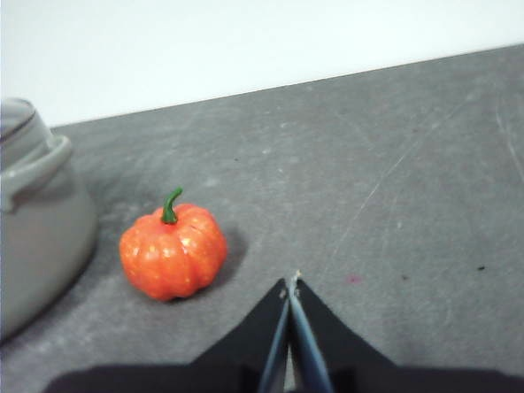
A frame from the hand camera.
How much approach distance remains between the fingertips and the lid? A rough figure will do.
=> About 10 inches
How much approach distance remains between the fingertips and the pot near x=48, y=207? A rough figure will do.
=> About 7 inches
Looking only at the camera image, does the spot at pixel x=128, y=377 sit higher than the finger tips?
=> No
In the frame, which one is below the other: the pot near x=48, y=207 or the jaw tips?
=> The jaw tips
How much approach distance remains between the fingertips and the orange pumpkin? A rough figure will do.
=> About 6 inches
